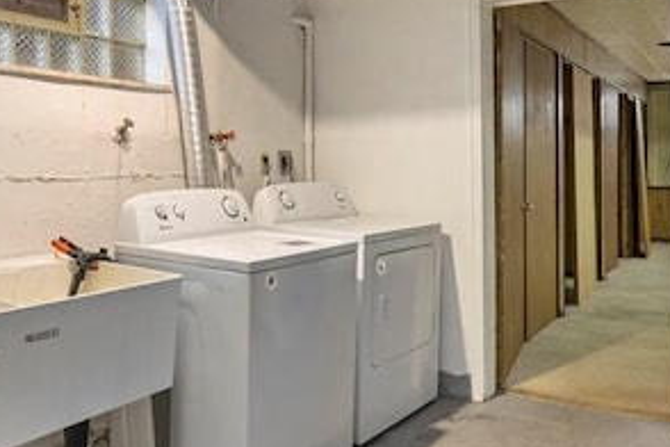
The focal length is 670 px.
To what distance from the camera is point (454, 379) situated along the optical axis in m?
3.41

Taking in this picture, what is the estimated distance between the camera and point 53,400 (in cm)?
183

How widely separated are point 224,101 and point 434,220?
3.94ft

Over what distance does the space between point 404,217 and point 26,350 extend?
6.87 ft

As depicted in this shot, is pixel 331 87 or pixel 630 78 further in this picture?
pixel 630 78

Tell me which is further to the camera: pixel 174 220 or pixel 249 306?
pixel 174 220

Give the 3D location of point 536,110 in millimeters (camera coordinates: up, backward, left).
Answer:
(738, -4271, -1302)

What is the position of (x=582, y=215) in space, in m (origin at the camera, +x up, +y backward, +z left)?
(0.08, -5.79, -2.14)

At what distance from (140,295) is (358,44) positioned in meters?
2.07

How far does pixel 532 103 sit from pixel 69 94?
9.12 ft

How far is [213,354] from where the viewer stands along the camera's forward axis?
2.22 m

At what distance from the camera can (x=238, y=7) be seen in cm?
325

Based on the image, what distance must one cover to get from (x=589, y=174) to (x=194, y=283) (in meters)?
4.71

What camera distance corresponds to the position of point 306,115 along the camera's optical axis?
3.72 meters

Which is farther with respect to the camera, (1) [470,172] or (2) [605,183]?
(2) [605,183]

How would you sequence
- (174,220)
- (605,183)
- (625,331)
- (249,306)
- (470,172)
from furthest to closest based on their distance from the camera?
(605,183)
(625,331)
(470,172)
(174,220)
(249,306)

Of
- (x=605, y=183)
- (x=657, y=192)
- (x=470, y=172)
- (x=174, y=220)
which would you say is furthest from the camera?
(x=657, y=192)

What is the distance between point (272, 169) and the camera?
3.49 metres

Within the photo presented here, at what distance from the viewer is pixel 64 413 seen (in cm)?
187

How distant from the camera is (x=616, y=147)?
24.3 ft

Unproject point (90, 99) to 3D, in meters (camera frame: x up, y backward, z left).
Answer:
(0.50, -2.62, 0.97)

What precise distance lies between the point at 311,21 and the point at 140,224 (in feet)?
5.68

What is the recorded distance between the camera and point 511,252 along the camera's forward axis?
150 inches
